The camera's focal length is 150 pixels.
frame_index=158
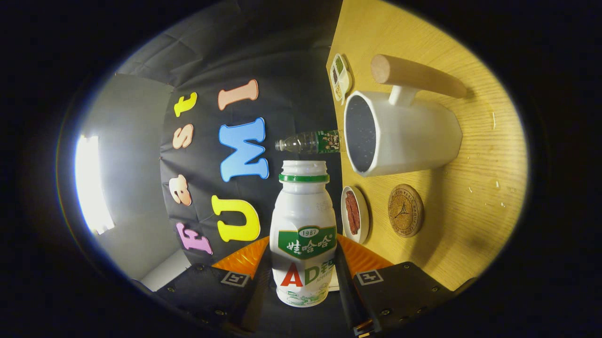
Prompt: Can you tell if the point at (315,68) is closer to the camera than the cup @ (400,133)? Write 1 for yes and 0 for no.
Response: 0

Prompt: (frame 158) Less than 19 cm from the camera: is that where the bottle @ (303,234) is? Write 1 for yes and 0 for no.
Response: 1

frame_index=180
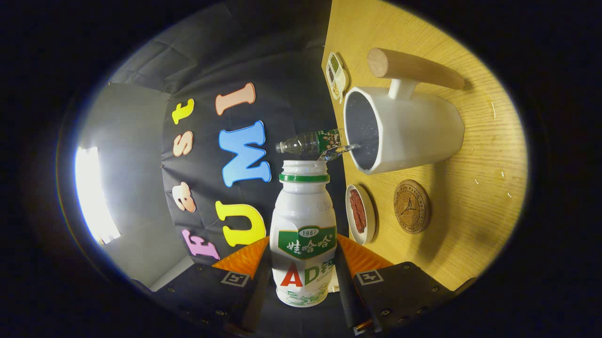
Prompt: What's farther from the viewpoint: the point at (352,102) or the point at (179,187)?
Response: point at (179,187)

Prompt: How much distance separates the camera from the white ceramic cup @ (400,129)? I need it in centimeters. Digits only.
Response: 7.8

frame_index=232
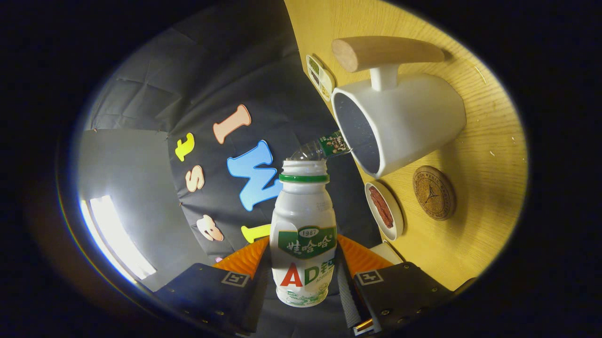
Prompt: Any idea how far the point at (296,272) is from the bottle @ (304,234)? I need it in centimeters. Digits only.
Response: 4.0

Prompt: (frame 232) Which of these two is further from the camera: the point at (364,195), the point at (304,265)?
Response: point at (364,195)

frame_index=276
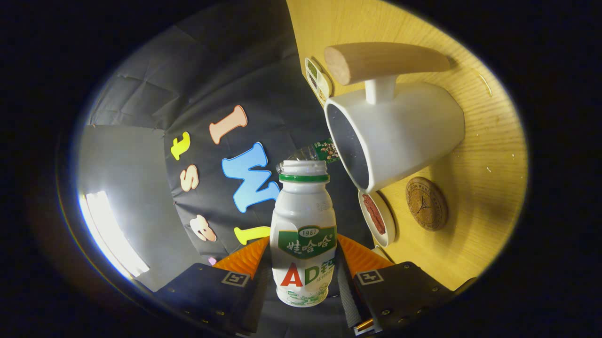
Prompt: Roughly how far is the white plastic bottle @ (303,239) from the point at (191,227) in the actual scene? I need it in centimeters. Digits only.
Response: 112.2

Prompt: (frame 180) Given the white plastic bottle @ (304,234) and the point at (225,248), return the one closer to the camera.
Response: white plastic bottle @ (304,234)

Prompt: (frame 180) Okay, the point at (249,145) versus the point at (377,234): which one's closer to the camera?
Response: point at (377,234)

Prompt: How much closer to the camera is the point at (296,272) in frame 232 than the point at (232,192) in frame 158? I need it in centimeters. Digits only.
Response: 64.0

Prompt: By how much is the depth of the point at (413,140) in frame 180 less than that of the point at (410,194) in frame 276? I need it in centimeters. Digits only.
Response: 11.2

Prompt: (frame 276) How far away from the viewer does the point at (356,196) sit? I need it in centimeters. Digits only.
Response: 67.2

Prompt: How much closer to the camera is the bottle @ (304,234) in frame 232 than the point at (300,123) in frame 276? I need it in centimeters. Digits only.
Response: 61.1

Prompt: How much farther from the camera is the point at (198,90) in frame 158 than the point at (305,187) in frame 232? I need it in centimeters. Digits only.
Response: 56.1

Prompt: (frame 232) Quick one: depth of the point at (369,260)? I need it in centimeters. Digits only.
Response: 8.5

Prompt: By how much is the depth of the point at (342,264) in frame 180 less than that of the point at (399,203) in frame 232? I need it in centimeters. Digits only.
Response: 18.9

